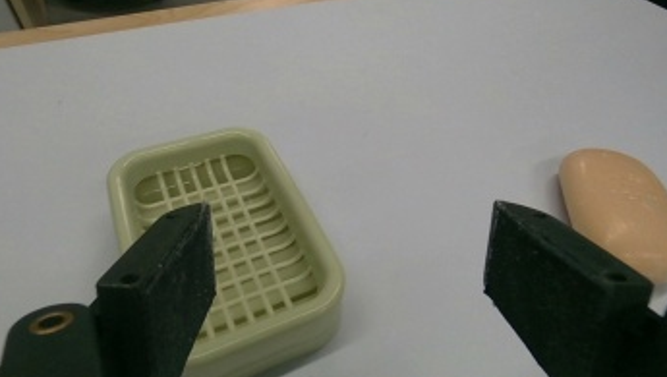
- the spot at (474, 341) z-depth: 0.195 m
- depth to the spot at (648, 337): 0.069 m
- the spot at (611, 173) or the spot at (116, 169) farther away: the spot at (611, 173)
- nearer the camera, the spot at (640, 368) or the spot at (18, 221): the spot at (640, 368)
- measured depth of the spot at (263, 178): 0.221 m
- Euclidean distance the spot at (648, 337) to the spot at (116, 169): 0.208 m
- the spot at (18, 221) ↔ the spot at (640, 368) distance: 0.261 m
